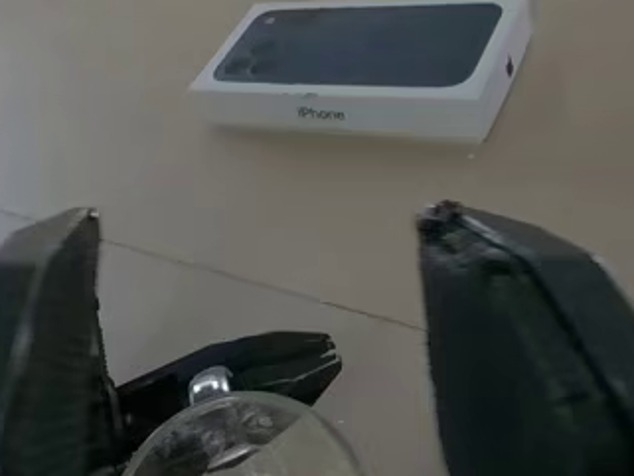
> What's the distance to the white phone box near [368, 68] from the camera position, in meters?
0.442 meters.
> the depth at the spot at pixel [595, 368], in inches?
2.7 inches.
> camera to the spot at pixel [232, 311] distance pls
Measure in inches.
15.7 inches.
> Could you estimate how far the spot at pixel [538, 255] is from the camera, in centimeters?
8.1 centimeters.
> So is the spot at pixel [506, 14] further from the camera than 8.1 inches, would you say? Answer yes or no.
Yes.
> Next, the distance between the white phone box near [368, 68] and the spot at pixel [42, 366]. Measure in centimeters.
39.1 centimeters.
